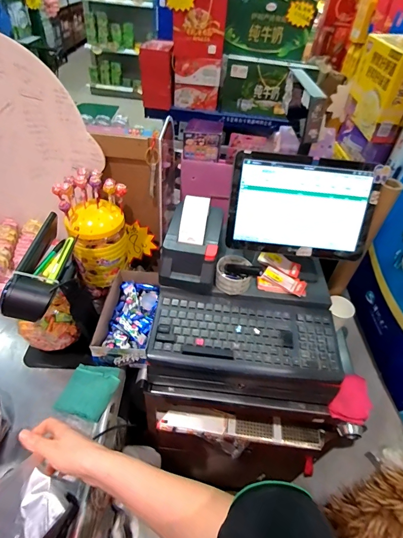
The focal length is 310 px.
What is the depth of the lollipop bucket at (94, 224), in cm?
79.0
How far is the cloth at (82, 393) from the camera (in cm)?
67.4
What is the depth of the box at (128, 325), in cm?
78.1
